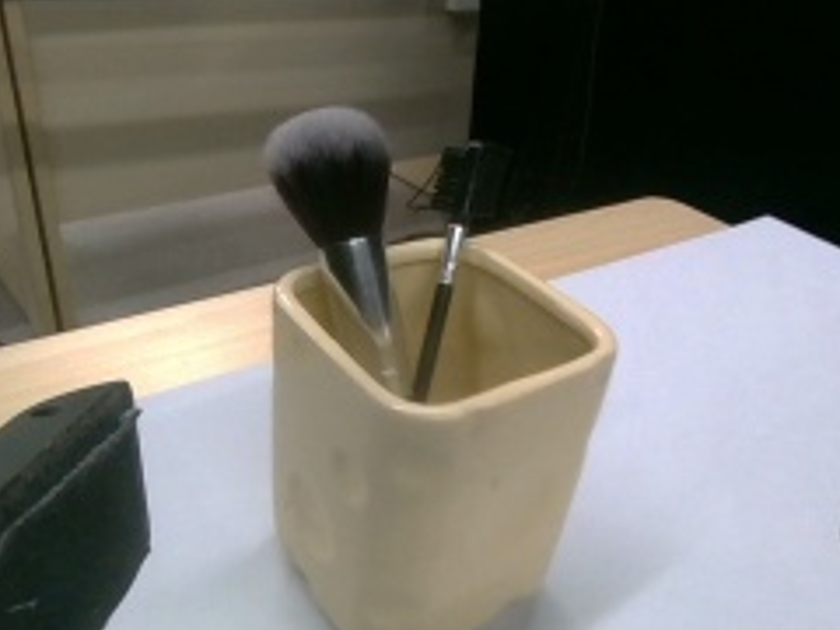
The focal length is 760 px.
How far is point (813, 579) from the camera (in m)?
0.296
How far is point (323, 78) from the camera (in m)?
1.596
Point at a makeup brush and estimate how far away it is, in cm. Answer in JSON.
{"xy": [327, 155], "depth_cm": 20.6}
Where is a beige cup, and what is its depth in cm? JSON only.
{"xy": [425, 491], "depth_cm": 19.4}
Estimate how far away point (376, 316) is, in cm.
23.6
